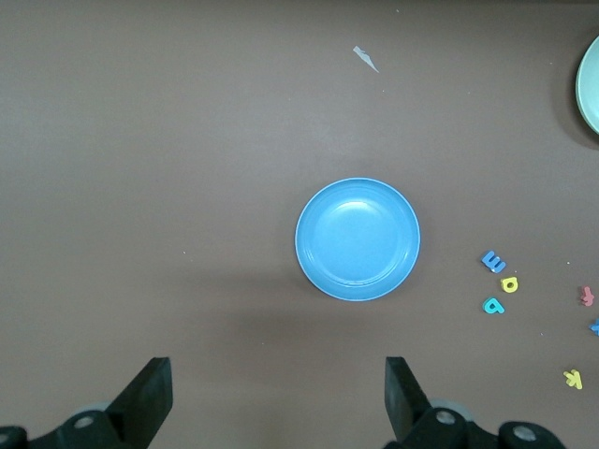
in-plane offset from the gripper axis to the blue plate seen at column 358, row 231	right 101mm, up 20mm
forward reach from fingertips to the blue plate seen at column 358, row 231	428mm
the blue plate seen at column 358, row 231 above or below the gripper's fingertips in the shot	above
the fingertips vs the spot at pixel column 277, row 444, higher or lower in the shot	higher
